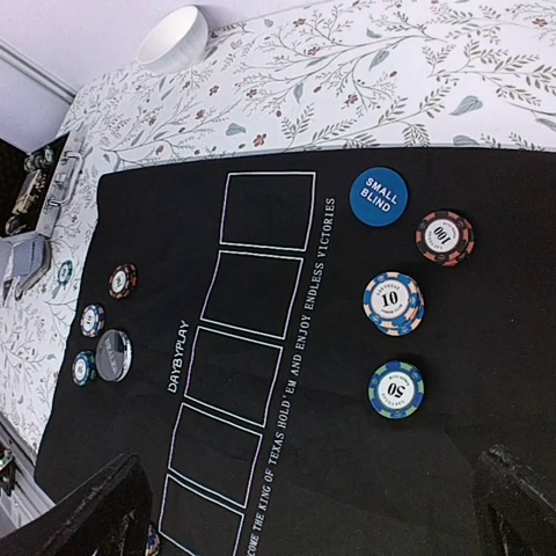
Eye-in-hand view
How far is the blue button disc from the end of the gripper fingers? -> 25.2 cm
